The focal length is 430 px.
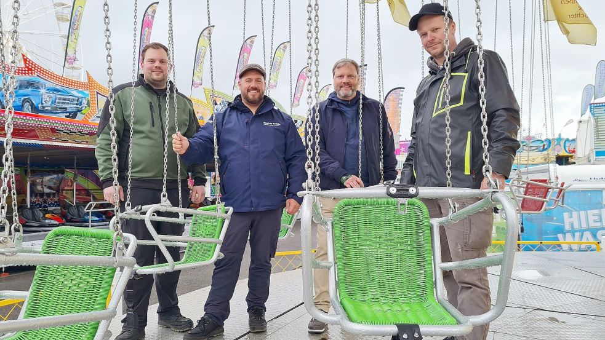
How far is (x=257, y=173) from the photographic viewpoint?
2.87 meters

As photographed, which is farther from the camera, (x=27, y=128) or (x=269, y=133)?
(x=27, y=128)

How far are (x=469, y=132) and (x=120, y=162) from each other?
223 centimetres

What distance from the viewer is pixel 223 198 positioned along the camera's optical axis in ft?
9.66

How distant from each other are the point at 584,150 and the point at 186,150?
17449mm

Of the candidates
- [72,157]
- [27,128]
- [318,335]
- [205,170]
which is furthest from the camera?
[72,157]

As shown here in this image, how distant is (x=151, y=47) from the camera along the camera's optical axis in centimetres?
297

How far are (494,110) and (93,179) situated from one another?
1331cm

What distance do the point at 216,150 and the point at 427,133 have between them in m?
1.31

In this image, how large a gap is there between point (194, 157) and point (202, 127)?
1.00 ft

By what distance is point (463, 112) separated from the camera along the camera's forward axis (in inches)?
86.0

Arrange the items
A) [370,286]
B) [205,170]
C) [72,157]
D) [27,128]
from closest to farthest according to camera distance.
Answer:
[370,286] < [205,170] < [27,128] < [72,157]

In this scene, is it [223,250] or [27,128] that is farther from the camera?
[27,128]

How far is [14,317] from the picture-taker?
5145mm

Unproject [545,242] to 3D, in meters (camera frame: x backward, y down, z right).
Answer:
(-6.86, 1.17, 3.92)

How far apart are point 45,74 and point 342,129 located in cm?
763

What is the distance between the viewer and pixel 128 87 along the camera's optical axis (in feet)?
9.68

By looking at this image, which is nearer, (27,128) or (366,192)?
(366,192)

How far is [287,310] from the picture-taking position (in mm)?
3414

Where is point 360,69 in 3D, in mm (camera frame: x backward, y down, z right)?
(-4090, -971, 562)

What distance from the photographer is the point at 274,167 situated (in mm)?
2938

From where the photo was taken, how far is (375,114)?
3178mm

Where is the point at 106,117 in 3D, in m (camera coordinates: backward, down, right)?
(-2.85, -0.35, -1.32)
